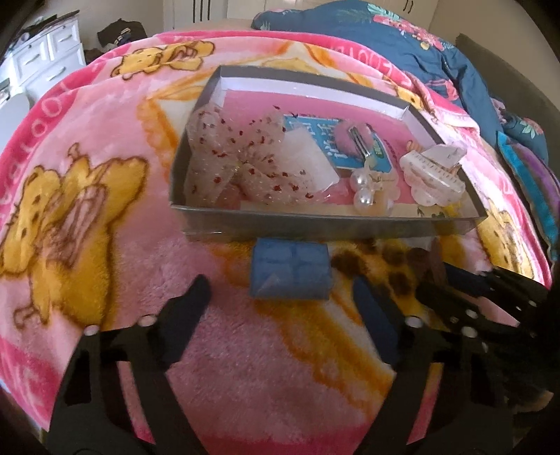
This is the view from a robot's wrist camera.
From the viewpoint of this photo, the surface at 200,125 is 13.6 centimeters away.
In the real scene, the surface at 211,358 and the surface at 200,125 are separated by 15.1 centimeters, point to point.
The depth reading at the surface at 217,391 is 8.7 centimeters.
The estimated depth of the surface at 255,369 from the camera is 9.8 centimeters.
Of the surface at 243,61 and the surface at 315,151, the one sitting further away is the surface at 243,61.
